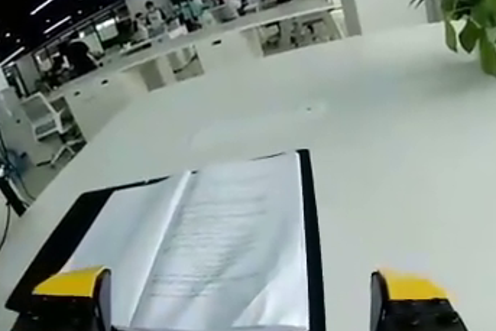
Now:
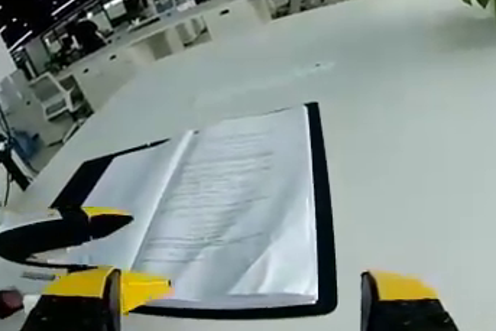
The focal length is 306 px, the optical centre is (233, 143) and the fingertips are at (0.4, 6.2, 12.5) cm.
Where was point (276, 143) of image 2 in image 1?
[271, 189]
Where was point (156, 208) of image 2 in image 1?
[159, 247]
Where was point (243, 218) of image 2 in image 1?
[242, 259]
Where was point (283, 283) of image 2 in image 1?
[280, 316]
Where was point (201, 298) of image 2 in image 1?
[206, 329]
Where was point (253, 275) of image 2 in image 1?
[253, 309]
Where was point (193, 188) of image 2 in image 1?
[193, 229]
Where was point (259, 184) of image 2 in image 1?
[256, 227]
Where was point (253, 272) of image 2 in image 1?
[253, 307]
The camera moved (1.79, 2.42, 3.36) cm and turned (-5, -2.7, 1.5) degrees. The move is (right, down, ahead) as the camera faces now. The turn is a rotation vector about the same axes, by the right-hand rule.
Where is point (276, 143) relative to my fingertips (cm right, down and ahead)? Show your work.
In image 1: (271, 189)
Lens distortion: small
Corrected for the turn = (271, 189) rotated by (5, 2.7, -1.5) degrees = (286, 161)
Shift in y = 161 - 143 = 18 px
Pixels from centre = 161 - 143 = 18 px
Depth = (focal length · move down - pixels from centre · move ahead) / shift = (306 · 2.42 - 18 · 3.36) / 18 = (740.52 - 60.48) / 18 = 680.04 / 18 = 37.8 cm
Right of the camera = (x - centre x) · depth / focal length = (276 - 233) · 37.8 / 306 = 5.3 cm
Down from the camera = (y - centre y) · depth / focal length = (143 - 143) · 37.8 / 306 = 0.0 cm
Offset = (right, down, depth) - fingertips = (5.3, 0.0, 37.8) - (0.4, 6.2, 12.5) = (4.9, -6.2, 25.3) cm
Between the fingers? no
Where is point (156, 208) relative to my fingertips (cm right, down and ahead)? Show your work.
In image 1: (159, 247)
Lens distortion: too large to triangulate
Estimated depth ≈ 35.6 cm
Right of the camera ≈ -9.3 cm
Down from the camera ≈ 7.9 cm
Offset = (right, down, depth) - fingertips = (-9.3, 7.9, 35.6) - (0.4, 6.2, 12.5) = (-9.7, 1.7, 23.1) cm
Between the fingers? no
